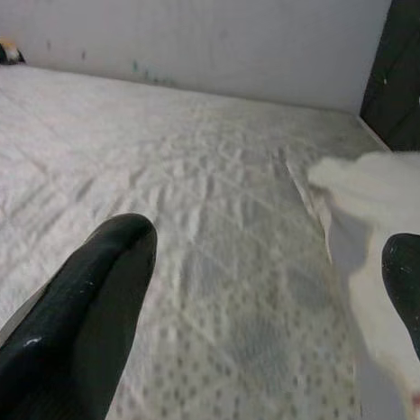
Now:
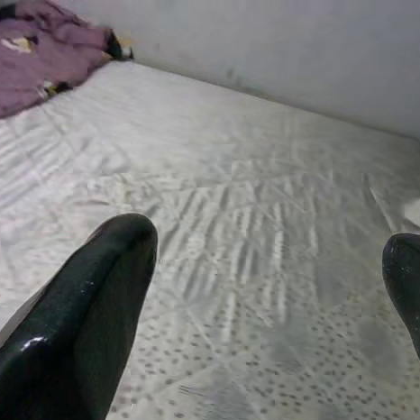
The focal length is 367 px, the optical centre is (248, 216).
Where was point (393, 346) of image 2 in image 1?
[279, 340]
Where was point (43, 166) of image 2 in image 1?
out of view
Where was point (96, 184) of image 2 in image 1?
out of view
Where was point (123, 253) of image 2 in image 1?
on the gripper
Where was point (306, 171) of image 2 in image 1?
[207, 152]
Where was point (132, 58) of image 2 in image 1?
[22, 61]
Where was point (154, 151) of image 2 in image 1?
[9, 147]
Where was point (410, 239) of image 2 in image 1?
on the gripper
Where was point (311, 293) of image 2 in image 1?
[173, 285]
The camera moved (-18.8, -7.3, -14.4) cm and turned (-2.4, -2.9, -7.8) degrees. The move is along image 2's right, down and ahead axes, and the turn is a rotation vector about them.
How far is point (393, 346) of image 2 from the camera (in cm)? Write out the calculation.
Match in image 1: (279, 340)
Lens distortion: small
Without the rotation = (279, 340) rotated by (2.4, 2.9, 7.8) degrees = (281, 328)
Parallax in x = 281 - 393 = -112 px
Pixels from centre = 281 - 248 = 33 px
Depth = (focal length * move right - pixels from centre * move ahead) / parallax = (367 * (-18.8) - 33 * (-14.4)) / (-112) = (-6899.6 - (-475.2)) / (-112) = -6424.4 / (-112) = 57.4 cm
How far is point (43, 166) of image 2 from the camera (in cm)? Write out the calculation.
Match in image 1: out of view, so can't triangulate
Estimated depth: about 74.2 cm
